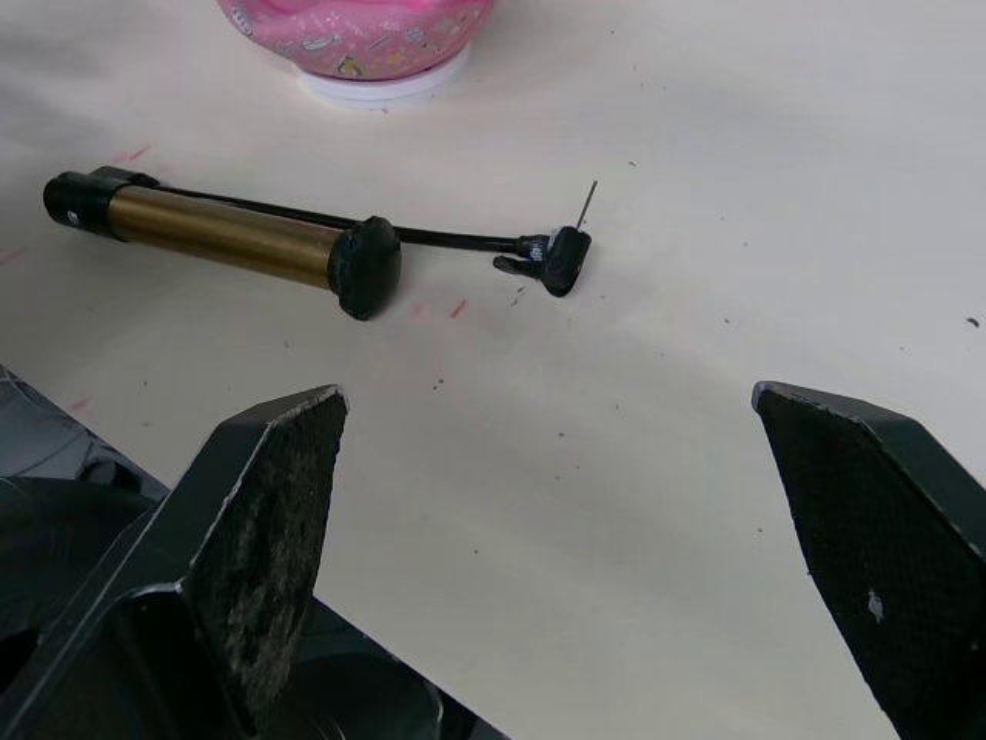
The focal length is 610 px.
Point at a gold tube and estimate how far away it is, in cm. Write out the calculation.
Location: (282, 247)
Endpoints: (215, 260), (229, 205)
Apparent span = √((229 - 215)² + (260 - 205)²) = 57 px
True span ≈ 2.6 cm
Depth = focal length · true span / apparent span = 610 · 2.6 / 57 = 27.8 cm
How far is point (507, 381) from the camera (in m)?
0.250
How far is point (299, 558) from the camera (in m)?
0.080
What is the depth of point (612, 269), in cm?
27.6
